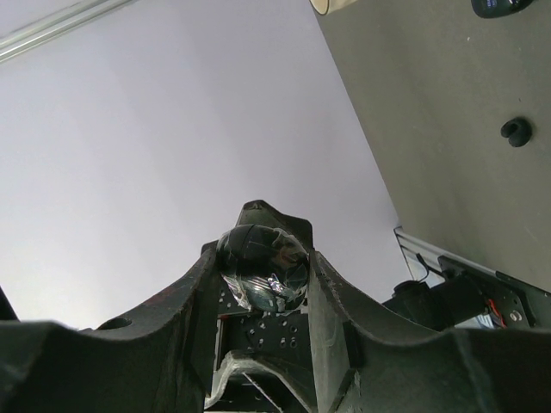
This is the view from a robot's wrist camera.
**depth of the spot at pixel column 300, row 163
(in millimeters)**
Around 784 millimeters.

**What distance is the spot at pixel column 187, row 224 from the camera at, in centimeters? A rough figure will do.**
About 79 centimeters from the camera.

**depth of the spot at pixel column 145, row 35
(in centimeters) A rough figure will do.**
Maybe 74 centimeters.

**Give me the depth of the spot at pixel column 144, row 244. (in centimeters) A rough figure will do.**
About 79 centimeters.

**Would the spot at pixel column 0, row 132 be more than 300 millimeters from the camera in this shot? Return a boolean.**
true

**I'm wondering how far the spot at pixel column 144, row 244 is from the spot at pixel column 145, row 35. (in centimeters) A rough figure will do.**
It's about 47 centimeters.

